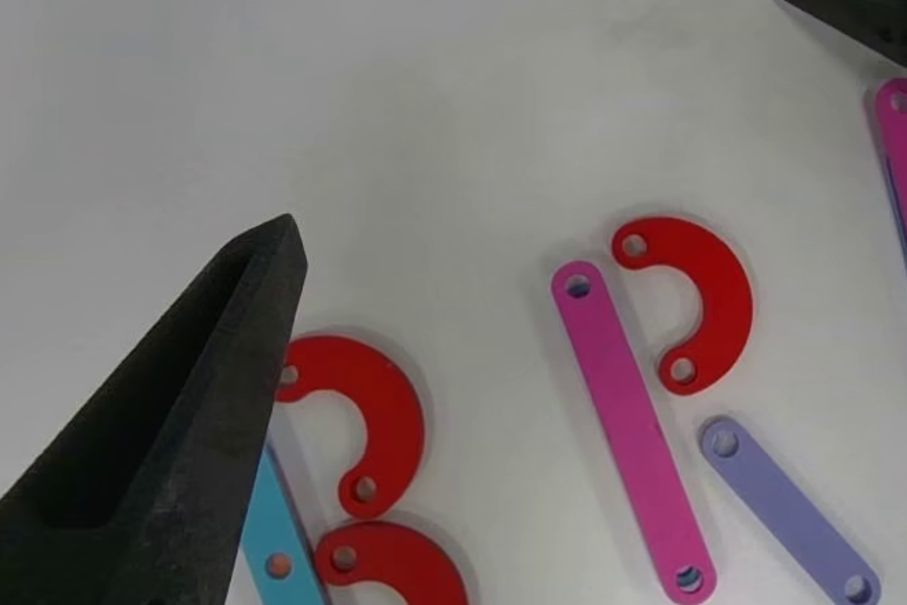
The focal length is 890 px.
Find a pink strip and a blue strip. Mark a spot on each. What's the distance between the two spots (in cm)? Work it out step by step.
Pink strip: at (575, 285), depth ~ 33.5 cm
Blue strip: at (295, 602), depth ~ 31.0 cm
Offset across the image ~ 14.8 cm
Depth offset = 33.5 - 31.0 = 2.5 cm
Total distance = sqrt(offset across the image**2 + depth offset**2) = sqrt(14.8**2 + 2.5**2) = 15.0 cm
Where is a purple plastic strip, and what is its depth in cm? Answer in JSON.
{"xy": [741, 462], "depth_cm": 32.8}
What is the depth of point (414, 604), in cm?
31.4
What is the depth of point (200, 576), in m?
0.087
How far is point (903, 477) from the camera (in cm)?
33.2
